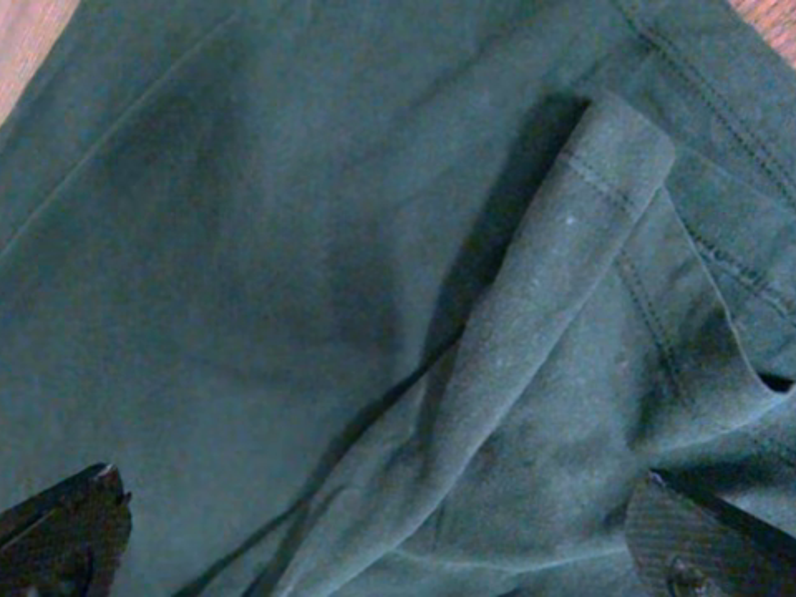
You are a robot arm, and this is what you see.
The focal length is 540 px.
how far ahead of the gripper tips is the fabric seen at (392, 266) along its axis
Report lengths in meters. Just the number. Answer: 0.134
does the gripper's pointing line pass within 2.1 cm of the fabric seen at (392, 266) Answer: yes
